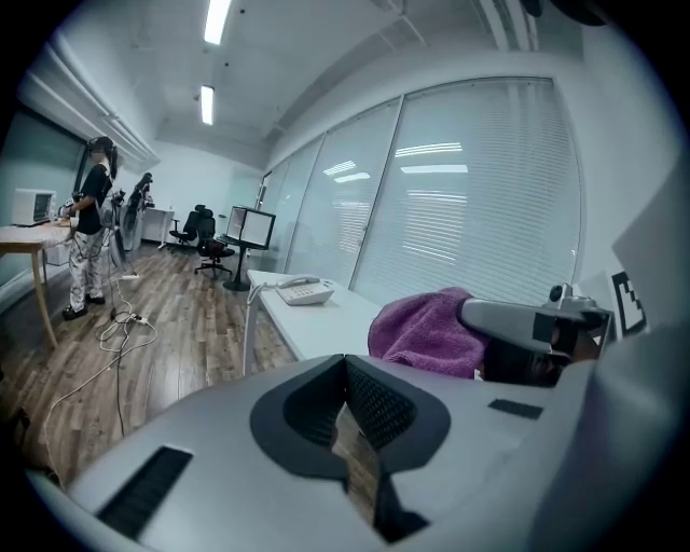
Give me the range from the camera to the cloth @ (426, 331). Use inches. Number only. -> 4.9
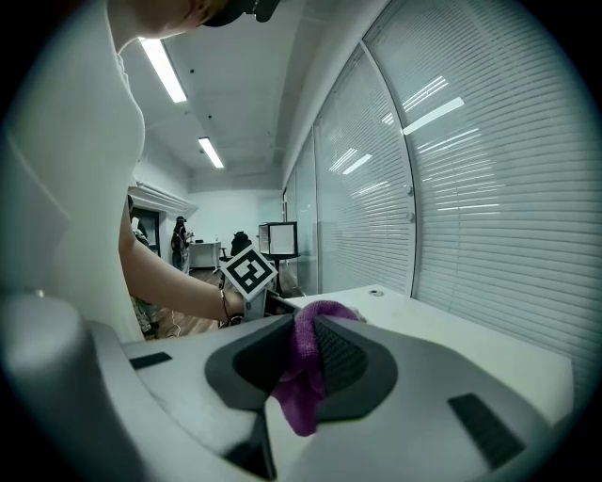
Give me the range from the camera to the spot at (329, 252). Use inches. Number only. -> 51.3
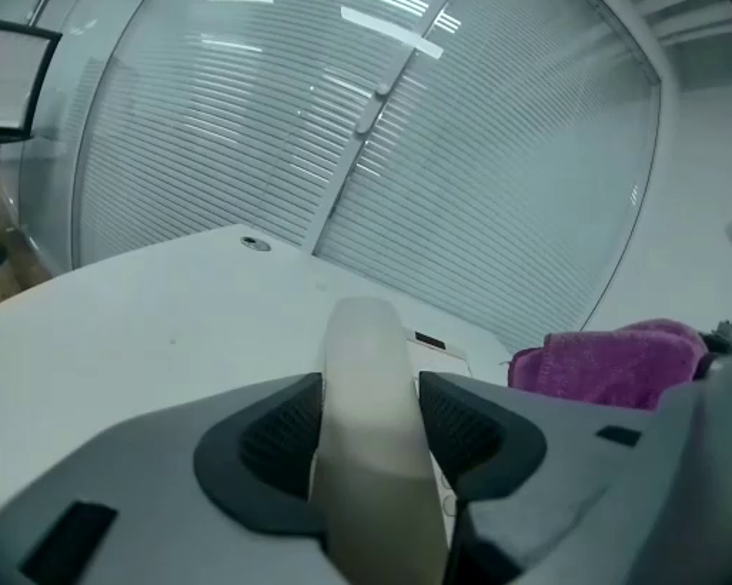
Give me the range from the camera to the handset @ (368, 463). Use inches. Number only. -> 3.0
